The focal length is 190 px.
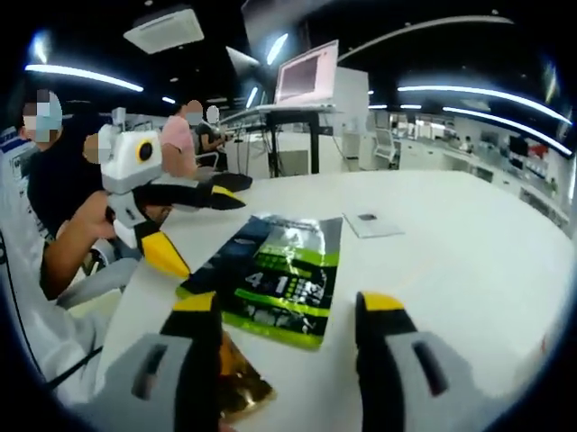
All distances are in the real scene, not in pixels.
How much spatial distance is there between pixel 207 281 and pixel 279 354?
8.7 centimetres

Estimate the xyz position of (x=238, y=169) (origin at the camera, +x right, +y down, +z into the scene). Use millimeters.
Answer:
(-467, -426, 1723)

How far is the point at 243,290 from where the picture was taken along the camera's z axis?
0.137m

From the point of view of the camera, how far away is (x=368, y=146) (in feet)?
10.872

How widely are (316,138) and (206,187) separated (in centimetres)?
60.2

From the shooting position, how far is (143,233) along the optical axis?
0.128 m

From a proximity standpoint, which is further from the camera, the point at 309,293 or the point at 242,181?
the point at 242,181

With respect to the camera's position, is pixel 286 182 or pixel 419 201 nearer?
pixel 419 201

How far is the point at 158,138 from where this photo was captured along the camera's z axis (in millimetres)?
170

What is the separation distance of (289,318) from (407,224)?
0.202 metres

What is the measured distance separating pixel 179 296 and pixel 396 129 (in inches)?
233.13

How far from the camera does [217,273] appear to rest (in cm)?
15.5

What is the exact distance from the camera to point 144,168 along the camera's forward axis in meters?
0.166

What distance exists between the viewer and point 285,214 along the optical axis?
26.1 centimetres

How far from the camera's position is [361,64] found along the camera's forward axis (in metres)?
3.363

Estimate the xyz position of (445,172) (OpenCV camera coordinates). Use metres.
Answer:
(0.629, -0.169, 0.548)

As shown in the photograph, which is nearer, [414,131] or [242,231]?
[242,231]
